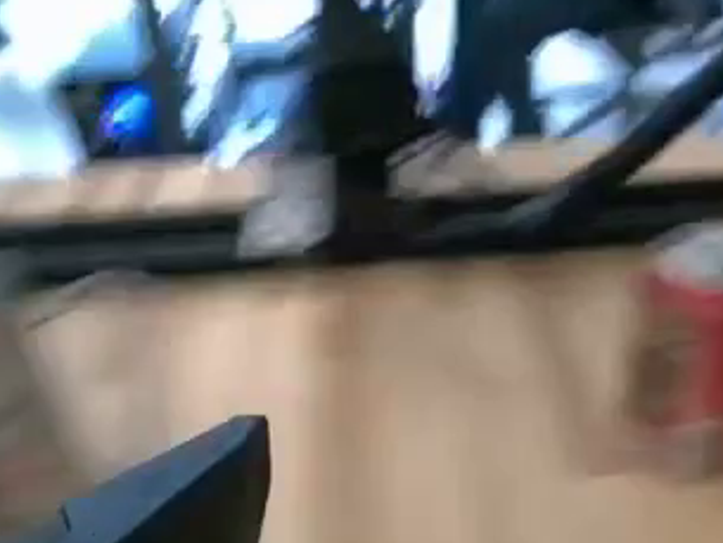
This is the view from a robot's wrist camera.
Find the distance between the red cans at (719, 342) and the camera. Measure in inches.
about 12.9 inches
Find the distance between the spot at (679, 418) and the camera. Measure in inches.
about 14.0 inches
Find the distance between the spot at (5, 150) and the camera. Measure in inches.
about 107.1 inches
